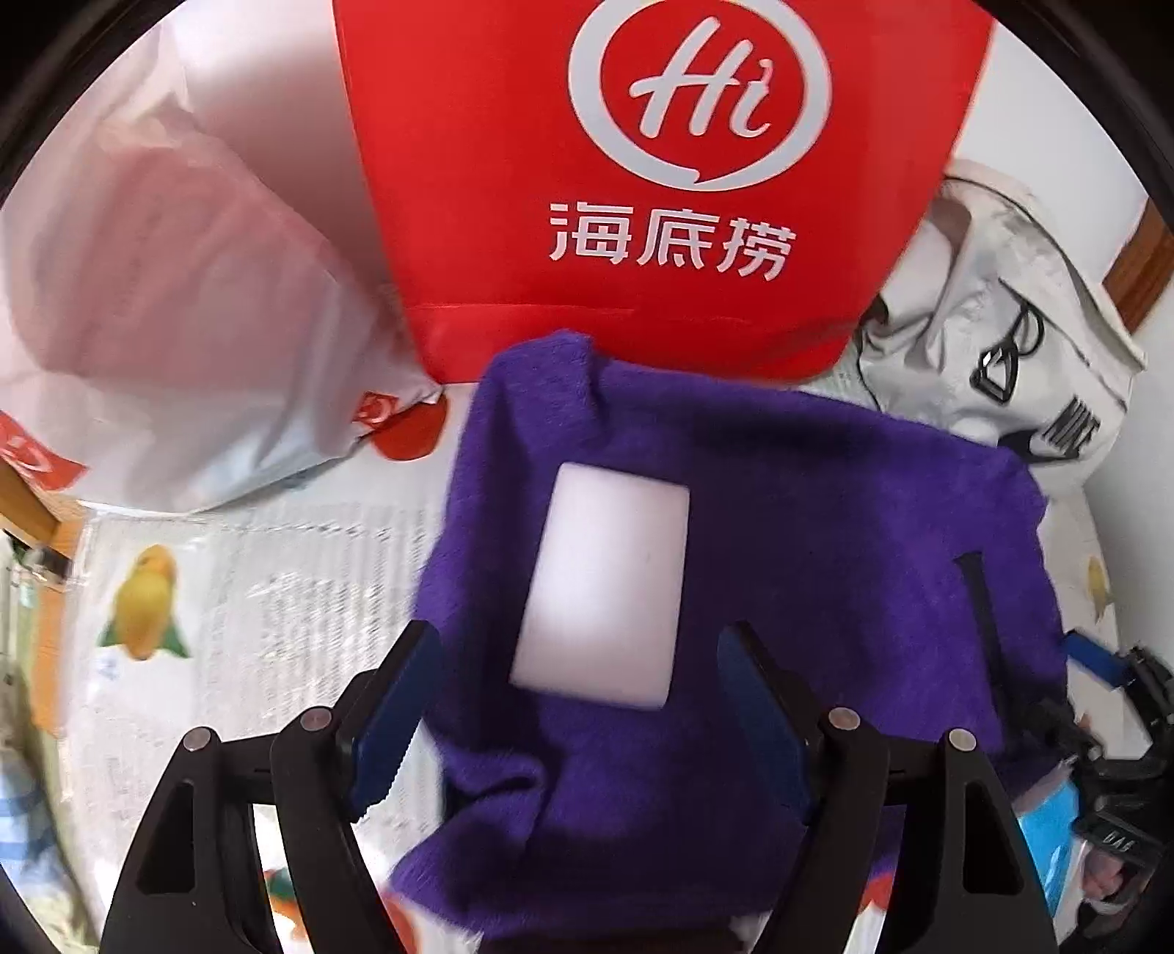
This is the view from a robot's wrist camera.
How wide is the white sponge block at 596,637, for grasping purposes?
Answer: 49 mm
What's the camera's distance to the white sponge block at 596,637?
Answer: 138 mm
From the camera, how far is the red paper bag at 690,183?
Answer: 122 mm
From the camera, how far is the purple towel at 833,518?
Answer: 198 mm
